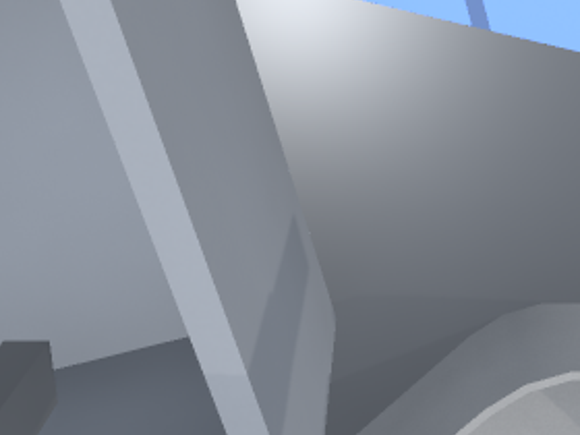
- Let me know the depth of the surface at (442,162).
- Around 0.208 metres.
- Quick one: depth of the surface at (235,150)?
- Around 0.162 metres.
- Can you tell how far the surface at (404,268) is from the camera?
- Around 0.218 metres.
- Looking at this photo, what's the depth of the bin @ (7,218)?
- Around 0.220 metres.
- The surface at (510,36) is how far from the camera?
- Around 0.197 metres.
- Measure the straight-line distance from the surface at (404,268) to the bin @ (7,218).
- Around 0.098 metres.
